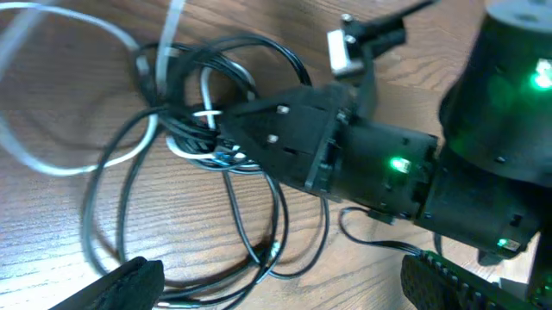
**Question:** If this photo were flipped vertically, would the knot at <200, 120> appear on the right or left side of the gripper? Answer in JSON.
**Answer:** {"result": "left"}

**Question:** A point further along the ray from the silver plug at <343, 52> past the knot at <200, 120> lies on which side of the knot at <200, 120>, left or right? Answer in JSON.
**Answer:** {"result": "left"}

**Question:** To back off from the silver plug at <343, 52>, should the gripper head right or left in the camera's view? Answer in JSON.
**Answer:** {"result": "left"}

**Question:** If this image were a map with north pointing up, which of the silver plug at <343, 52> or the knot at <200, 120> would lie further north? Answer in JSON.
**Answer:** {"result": "the silver plug"}

